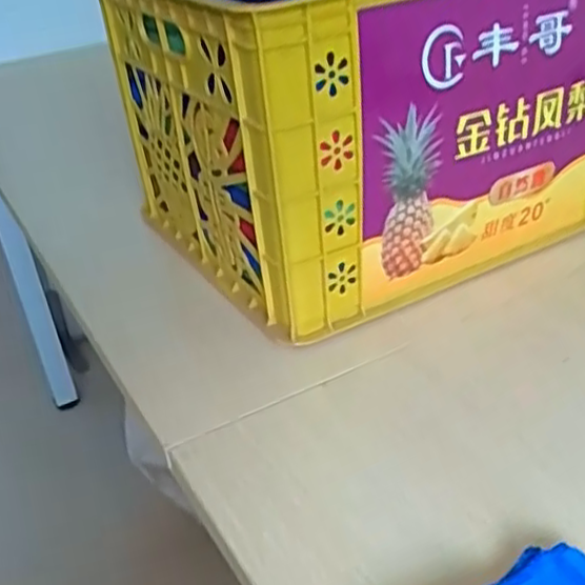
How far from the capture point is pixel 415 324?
70.0cm

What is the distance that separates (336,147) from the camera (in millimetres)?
612

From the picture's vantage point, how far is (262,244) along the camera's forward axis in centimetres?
65.1

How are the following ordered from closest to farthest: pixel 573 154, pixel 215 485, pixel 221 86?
pixel 215 485, pixel 221 86, pixel 573 154

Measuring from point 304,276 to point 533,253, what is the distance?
0.960 feet

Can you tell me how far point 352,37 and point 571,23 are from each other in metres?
0.248

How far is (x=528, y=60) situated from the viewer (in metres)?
0.686

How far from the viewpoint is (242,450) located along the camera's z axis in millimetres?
560

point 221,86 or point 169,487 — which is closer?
point 221,86

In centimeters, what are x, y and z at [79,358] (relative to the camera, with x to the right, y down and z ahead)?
(-69.3, 21.4, 242.1)

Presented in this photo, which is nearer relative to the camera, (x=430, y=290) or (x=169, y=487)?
(x=430, y=290)

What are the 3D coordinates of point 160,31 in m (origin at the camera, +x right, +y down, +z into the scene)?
(-0.136, -0.270, 0.770)

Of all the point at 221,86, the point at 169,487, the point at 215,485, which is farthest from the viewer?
the point at 169,487

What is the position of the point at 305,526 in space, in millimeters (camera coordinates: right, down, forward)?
(10, 181, 571)

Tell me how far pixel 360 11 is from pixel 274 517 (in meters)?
0.398

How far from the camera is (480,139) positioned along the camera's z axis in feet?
2.245

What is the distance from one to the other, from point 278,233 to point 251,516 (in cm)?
23.3

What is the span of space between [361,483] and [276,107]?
0.978 feet

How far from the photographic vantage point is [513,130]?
2.311 feet

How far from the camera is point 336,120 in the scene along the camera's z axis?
605 mm

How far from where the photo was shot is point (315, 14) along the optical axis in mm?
553

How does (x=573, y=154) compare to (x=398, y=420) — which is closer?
(x=398, y=420)

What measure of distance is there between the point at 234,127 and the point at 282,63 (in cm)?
9.4
